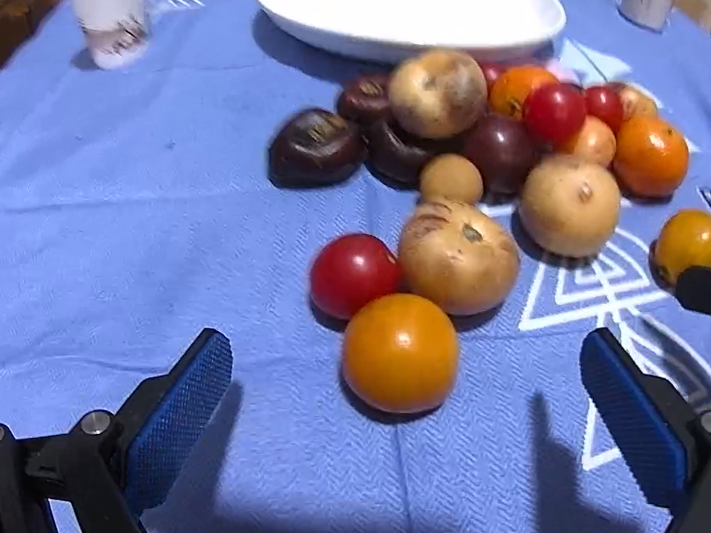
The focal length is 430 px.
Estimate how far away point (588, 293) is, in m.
0.171
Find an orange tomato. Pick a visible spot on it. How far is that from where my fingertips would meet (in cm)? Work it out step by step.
Where the fingertips would meet: pixel (403, 326), depth: about 13.1 cm
Orange tomato: pixel (400, 353), depth: about 11.4 cm
Forward = object depth - fingertip depth = 11.4 - 13.1 = -1.7 cm
Right of the fingertips: about -0.1 cm
Down from the fingertips: about 0.4 cm
Straight-line distance = sqrt(forward^2 + right^2 + down^2) = sqrt((-1.7)^2 + (-0.1)^2 + 0.4^2) = 1.7 cm
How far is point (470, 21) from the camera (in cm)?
33.5
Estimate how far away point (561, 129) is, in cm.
18.2
